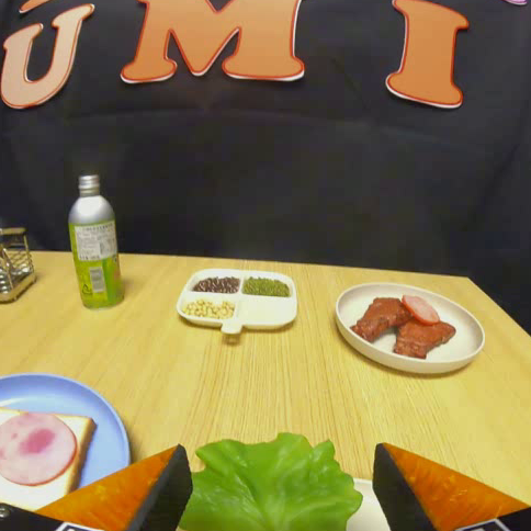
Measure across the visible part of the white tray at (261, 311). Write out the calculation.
Actual size ≈ 16.5 cm
Edge pixels: (177, 301), (296, 301)
Size in pixels = 296 − 177 = 119 px
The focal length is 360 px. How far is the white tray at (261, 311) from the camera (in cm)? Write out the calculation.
Depth = focal length × actual size ÷ size in pixels = 360 × 16.5 ÷ 119 = 49.9 cm
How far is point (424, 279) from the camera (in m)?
0.673
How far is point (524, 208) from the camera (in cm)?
63.9
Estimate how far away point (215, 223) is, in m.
0.698
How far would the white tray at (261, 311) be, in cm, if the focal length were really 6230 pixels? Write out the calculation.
Depth = focal length × actual size ÷ size in pixels = 6230 × 16.5 ÷ 119 = 863.8 cm
